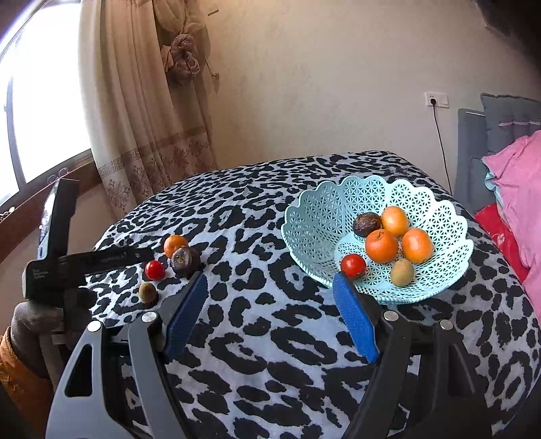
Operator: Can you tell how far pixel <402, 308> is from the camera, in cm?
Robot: 16
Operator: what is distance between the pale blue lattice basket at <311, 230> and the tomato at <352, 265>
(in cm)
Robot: 8
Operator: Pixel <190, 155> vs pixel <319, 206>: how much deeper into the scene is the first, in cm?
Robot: 93
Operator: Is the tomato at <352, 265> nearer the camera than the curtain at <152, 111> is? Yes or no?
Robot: yes
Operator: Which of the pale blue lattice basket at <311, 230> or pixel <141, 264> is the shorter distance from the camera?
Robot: pale blue lattice basket at <311, 230>
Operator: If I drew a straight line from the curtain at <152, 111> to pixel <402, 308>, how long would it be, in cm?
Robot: 123
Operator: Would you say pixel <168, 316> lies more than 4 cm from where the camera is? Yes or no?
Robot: yes
